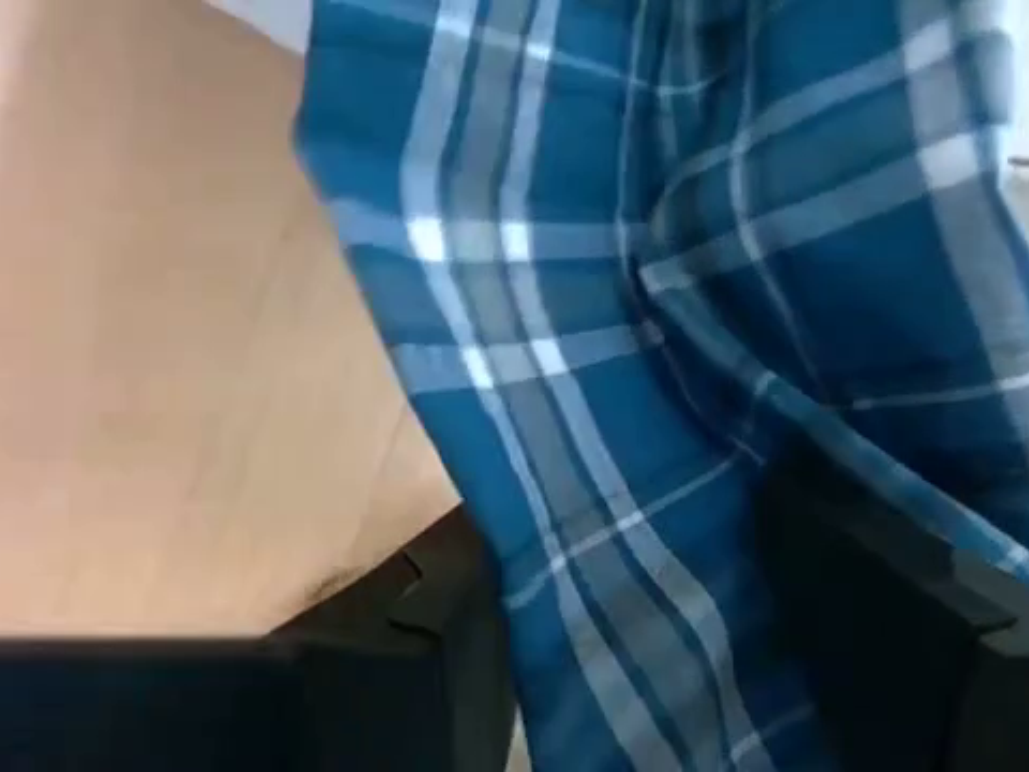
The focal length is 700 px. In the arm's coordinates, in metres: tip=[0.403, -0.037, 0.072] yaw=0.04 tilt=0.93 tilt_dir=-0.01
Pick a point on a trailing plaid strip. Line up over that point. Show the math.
Trailing plaid strip: at (667, 429)
Spot straight below the gripper: (645, 506)
Error right in the picture ≈ 0.000 m
Error up in the picture ≈ 0.014 m
Picture right, in the arm's axes = (cos(yaw), sin(yaw)) = (cos(0.04), sin(0.04)) = (0.999, 0.040)
Picture up, in the arm's axes = (-sin(yaw), cos(yaw)) = (-0.040, 0.999)
Move = error right · picture right + error up · picture up = 0.000 · (0.999, 0.040) + 0.014 · (-0.040, 0.999) = (-0.001, 0.014) m
Goal = tip + move = (0.403, -0.037) + (-0.001, 0.014) = (0.402, -0.023) m
Length of the move = √((-0.001)² + 0.014²) = 0.014 m
Lined up before moving (within 0.02 m)? 0.014 < 0.02, so yes
